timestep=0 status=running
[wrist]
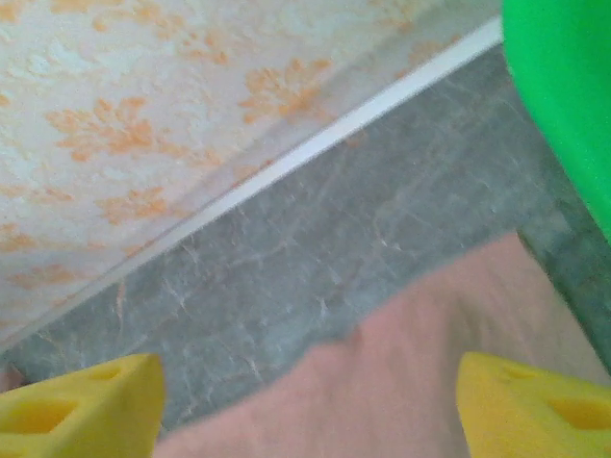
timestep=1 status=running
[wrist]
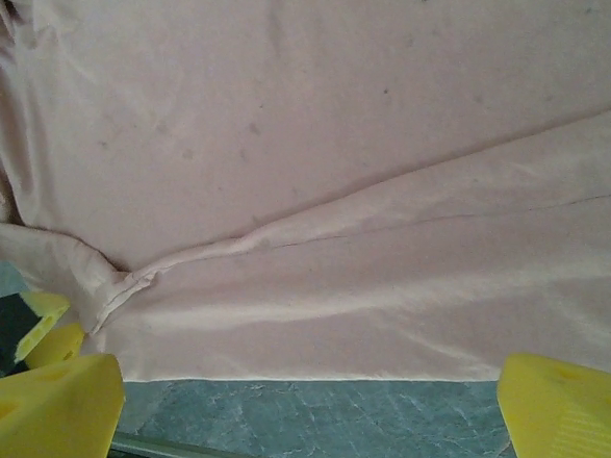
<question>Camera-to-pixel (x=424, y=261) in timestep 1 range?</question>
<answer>Close to 20.6 cm.</answer>
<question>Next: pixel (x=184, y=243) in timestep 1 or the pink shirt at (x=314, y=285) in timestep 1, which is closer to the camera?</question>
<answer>The pink shirt at (x=314, y=285) in timestep 1 is closer.</answer>
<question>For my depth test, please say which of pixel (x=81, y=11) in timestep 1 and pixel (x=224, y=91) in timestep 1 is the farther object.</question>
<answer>Pixel (x=81, y=11) in timestep 1, by depth.</answer>
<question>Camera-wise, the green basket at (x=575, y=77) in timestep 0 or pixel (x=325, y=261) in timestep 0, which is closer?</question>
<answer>It looks like the green basket at (x=575, y=77) in timestep 0 is nearer.</answer>
